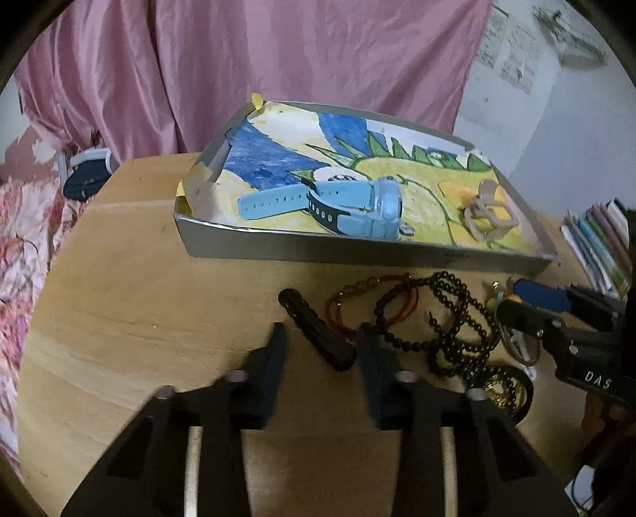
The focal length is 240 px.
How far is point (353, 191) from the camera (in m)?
0.18
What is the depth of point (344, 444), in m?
0.10
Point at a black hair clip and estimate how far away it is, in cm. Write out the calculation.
Position in the image: (313, 330)
Edge pixels: (279, 292), (352, 365)
Span in the image = √((352 - 279)² + (365 - 292)²) = 103 px
Physical span ≈ 5.9 cm
Distance from the camera = focal length · physical span / span in the image = 240 · 5.9 / 103 = 13.7 cm
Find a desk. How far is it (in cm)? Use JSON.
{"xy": [138, 318], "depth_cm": 11.9}
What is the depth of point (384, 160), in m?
0.26
